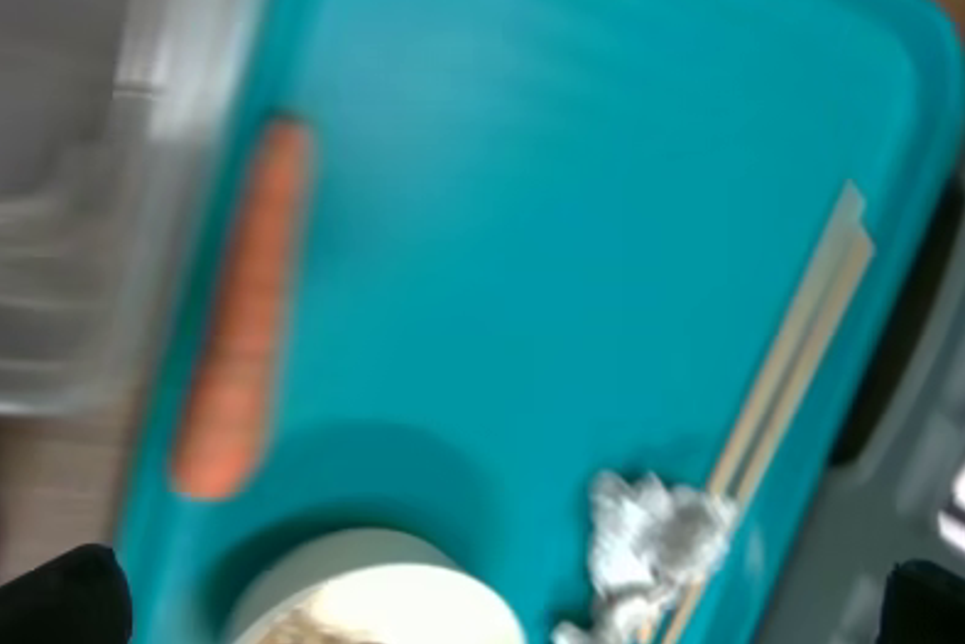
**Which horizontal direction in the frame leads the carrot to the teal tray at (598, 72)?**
right

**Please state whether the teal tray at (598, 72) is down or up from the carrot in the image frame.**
up

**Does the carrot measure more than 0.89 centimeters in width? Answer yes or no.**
yes

